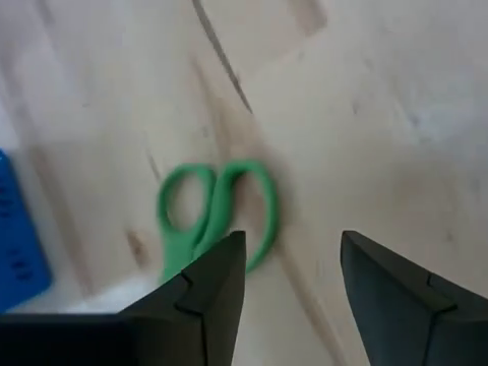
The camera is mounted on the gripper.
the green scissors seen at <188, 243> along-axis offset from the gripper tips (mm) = 32
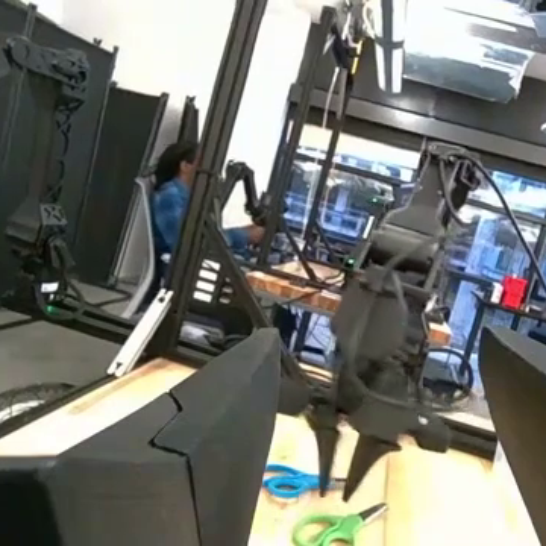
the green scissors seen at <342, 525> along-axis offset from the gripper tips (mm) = 255
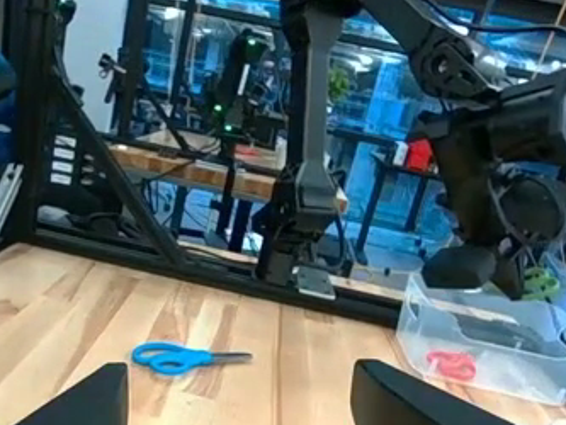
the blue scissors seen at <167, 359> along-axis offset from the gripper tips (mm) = 386
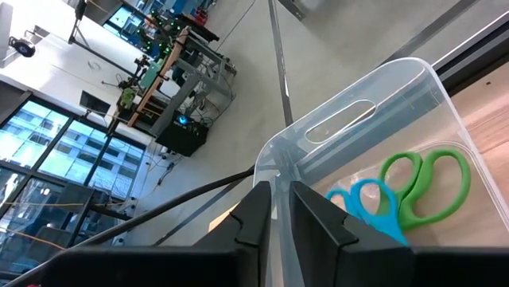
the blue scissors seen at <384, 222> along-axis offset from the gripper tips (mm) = 58
